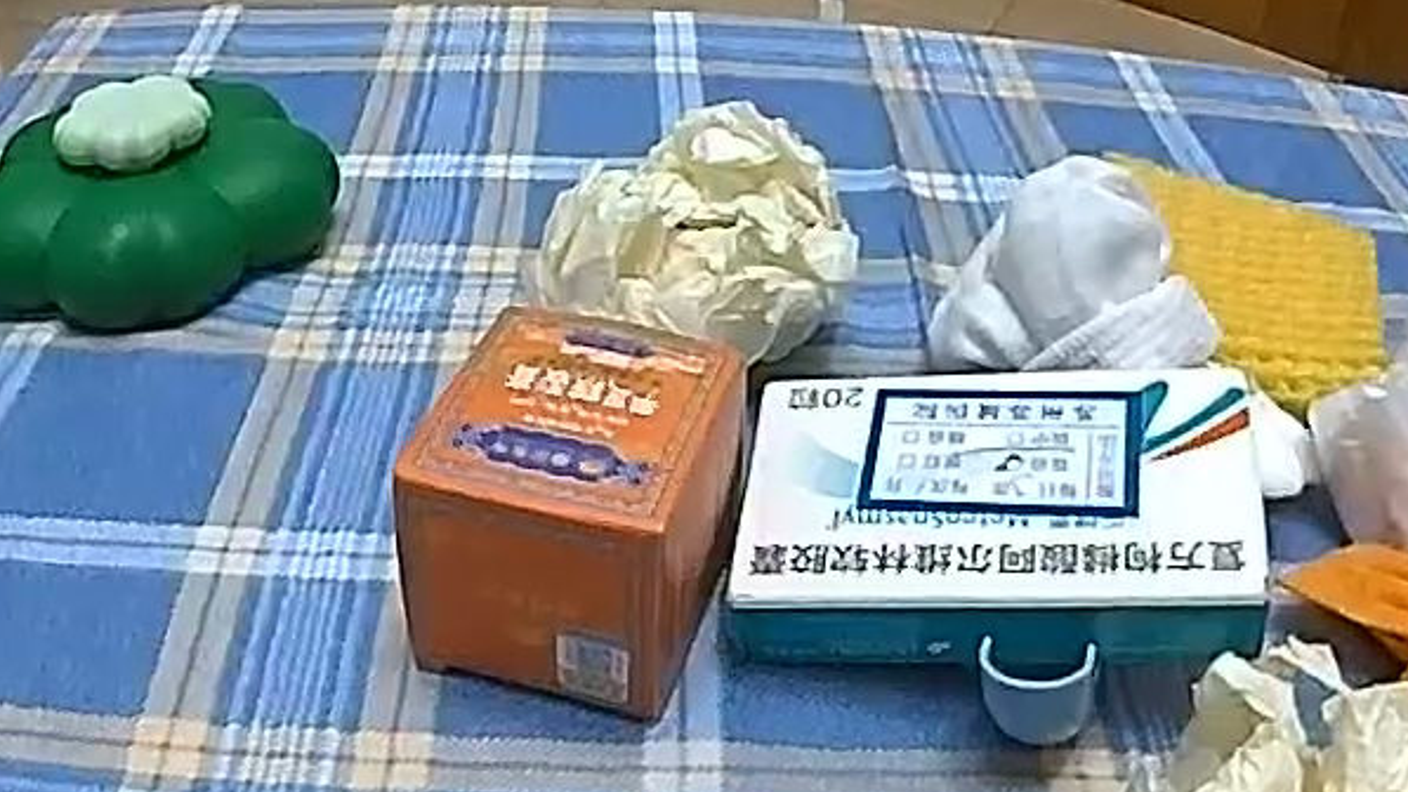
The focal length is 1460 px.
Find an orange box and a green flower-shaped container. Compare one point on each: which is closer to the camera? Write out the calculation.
Orange box: at (574, 479), depth ≈ 21.8 cm
Green flower-shaped container: at (156, 243), depth ≈ 31.1 cm
Compare the depths: 21.8 < 31.1
Answer: orange box
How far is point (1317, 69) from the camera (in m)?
1.857
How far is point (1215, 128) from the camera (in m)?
0.422
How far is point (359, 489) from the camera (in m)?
0.283
